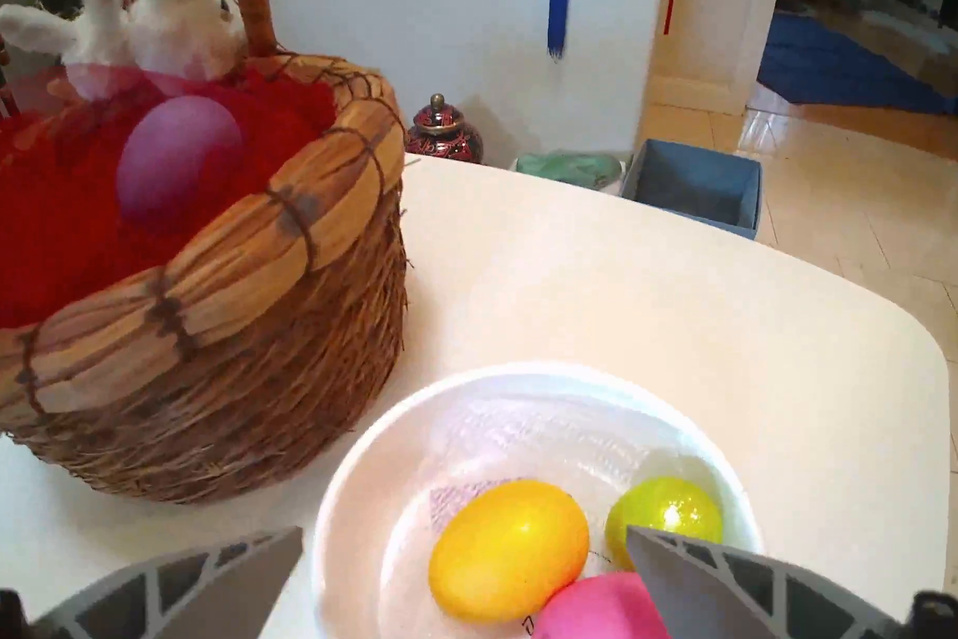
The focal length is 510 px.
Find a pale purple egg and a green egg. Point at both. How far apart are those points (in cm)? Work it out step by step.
Pale purple egg: at (183, 155), depth ≈ 16.1 cm
Green egg: at (662, 511), depth ≈ 15.8 cm
Difference across the image ≈ 19.7 cm
Depth difference = 16.1 - 15.8 = 0.3 cm
Total distance = sqrt(difference across the image^2 + depth difference^2) = sqrt(19.7^2 + 0.3^2) = 19.7 cm
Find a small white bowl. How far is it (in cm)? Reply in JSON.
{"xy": [357, 579], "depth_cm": 16.6}
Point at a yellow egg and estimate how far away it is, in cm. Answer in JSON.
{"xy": [505, 562], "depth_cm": 15.2}
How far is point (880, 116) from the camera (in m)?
2.33
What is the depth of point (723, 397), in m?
0.25
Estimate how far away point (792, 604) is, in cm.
7.3
